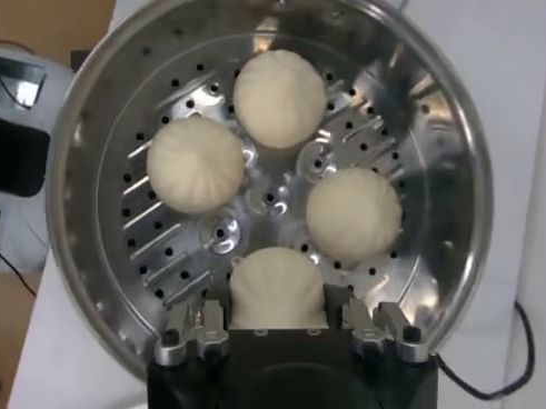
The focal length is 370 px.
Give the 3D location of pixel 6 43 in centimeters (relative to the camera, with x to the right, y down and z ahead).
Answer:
(-86.4, -52.0, 115.8)

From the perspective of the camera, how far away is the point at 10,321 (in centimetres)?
106.3

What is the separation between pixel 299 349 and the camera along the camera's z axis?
152 mm

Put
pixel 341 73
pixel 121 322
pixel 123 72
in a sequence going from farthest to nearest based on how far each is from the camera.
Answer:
pixel 341 73 > pixel 123 72 > pixel 121 322

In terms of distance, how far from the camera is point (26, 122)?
895 millimetres

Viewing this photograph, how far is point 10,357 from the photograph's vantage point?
105.3cm

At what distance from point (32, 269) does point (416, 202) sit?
975 mm

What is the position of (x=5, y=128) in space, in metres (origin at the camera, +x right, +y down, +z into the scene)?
(-0.616, -0.175, 0.819)

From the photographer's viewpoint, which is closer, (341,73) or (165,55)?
(165,55)

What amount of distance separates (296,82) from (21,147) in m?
0.852

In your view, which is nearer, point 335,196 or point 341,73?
point 335,196

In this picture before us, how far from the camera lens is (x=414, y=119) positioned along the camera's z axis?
0.998 ft

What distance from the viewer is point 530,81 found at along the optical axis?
51.3cm

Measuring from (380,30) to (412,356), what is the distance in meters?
0.230

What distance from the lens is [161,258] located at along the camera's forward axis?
0.966 feet

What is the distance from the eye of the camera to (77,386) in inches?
16.20

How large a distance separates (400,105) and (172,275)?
0.235 meters

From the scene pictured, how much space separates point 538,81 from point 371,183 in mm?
406

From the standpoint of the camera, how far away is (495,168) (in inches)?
19.44

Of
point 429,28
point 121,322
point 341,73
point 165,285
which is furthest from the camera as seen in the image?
point 429,28

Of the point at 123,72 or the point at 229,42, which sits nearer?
the point at 123,72

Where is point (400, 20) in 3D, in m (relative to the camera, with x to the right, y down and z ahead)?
(0.091, -0.131, 0.264)

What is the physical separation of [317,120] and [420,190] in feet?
0.343
